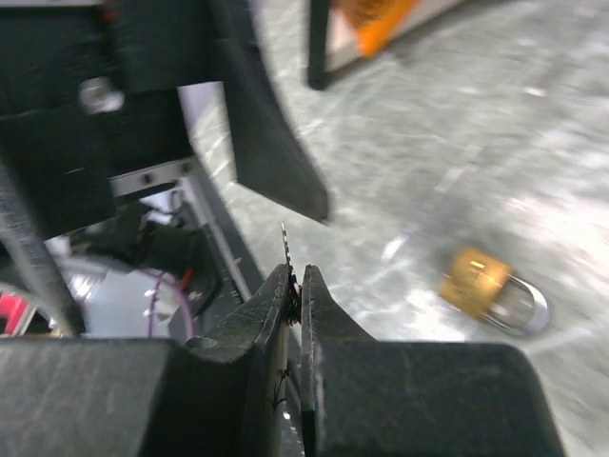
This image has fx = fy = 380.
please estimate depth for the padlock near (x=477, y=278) Depth: 21.8 centimetres.
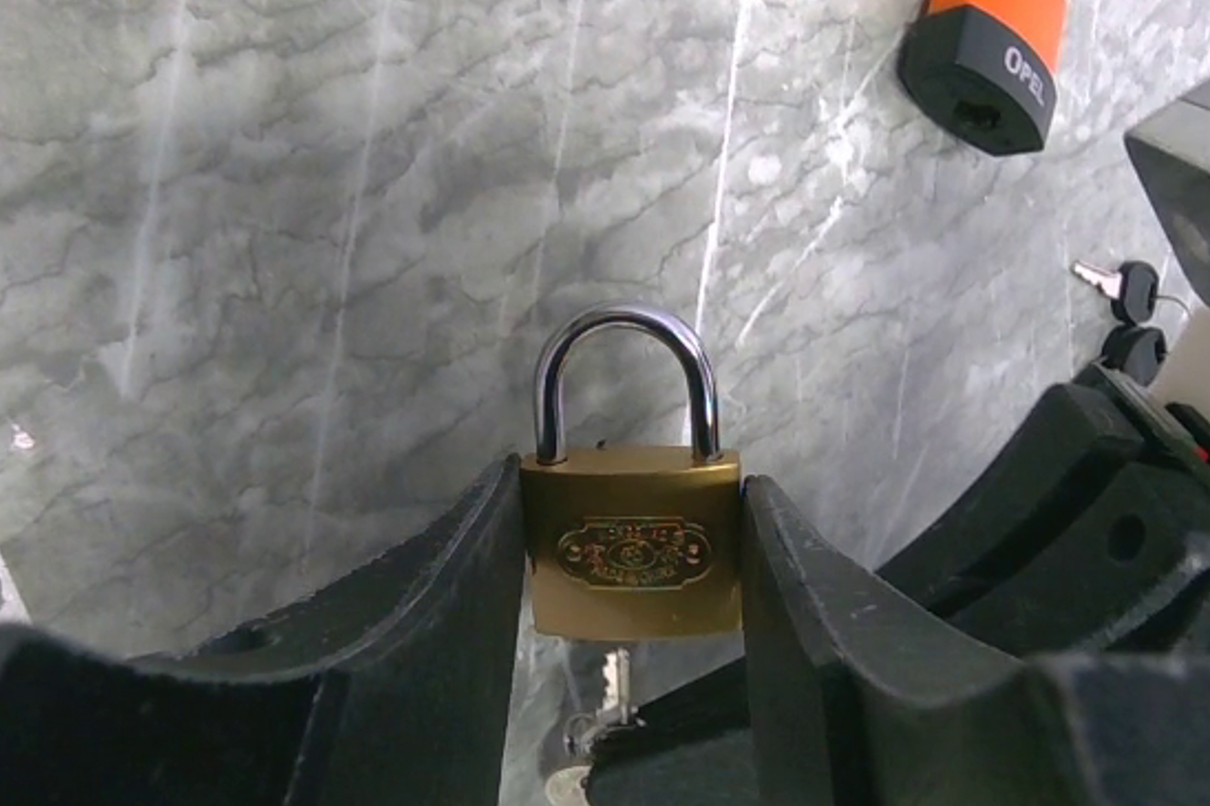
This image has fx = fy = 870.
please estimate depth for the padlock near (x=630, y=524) Depth: 14.3 centimetres.
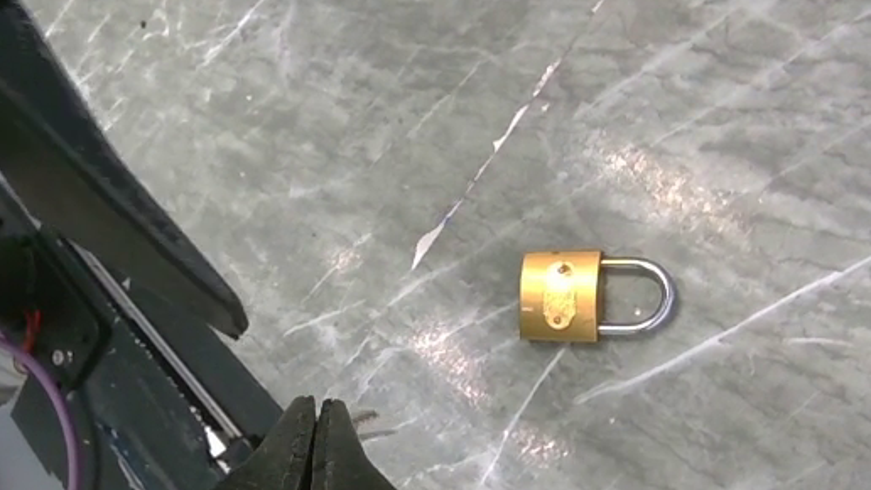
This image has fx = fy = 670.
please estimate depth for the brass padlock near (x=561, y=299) Depth: 26.4 centimetres.
